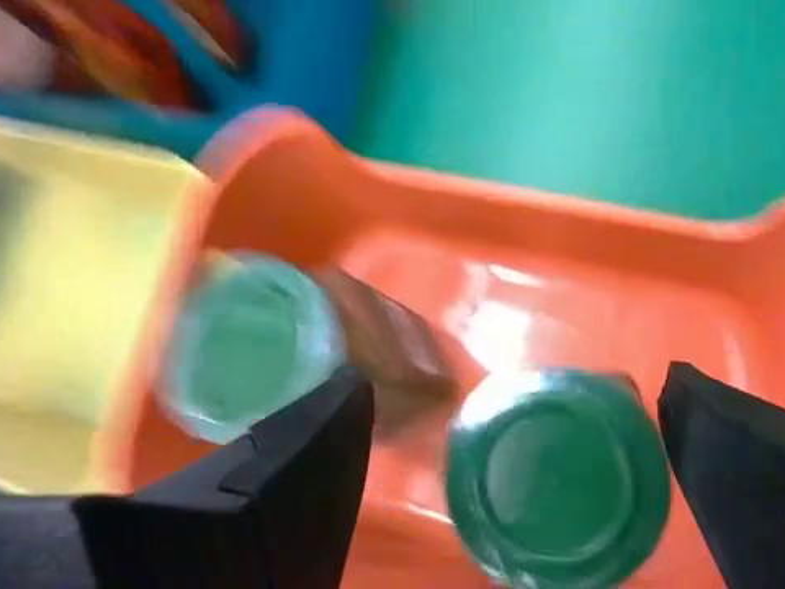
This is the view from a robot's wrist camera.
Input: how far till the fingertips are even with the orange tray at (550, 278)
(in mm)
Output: Around 111mm to go.
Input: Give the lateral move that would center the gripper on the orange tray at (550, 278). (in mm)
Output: Just about 24mm to the right.
